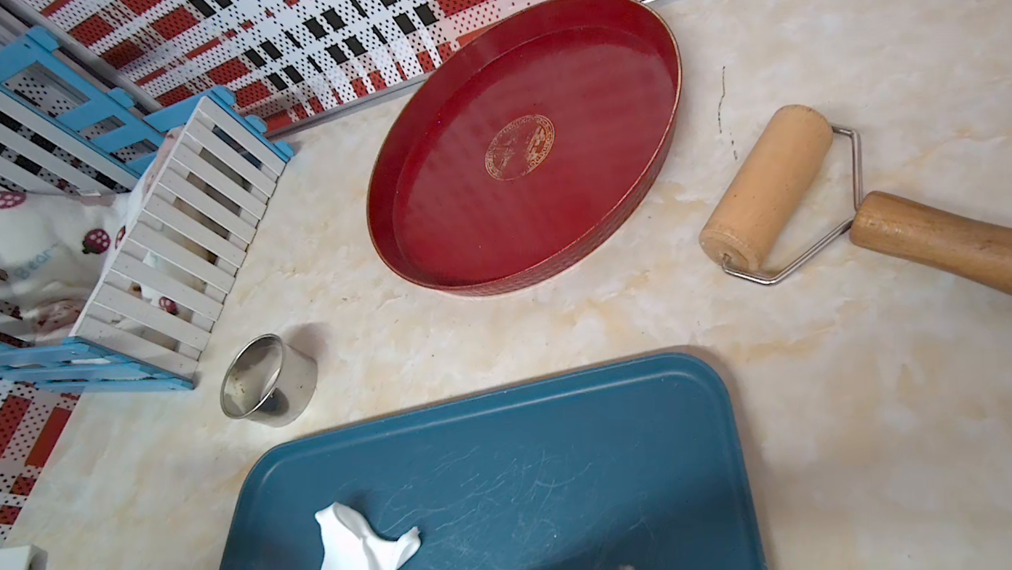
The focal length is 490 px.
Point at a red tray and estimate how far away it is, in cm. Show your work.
Location: (526, 145)
Opposite edges: (401, 275), (658, 17)
Size in the image = sqrt((658 - 401)^2 + (275 - 17)^2) = 364 px
Physical size ≈ 29.6 cm
Distance = focal length * physical size / size in the image = 490 * 29.6 / 364 = 39.8 cm
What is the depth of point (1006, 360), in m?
0.235
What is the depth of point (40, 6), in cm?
59.0
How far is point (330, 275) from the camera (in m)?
0.484
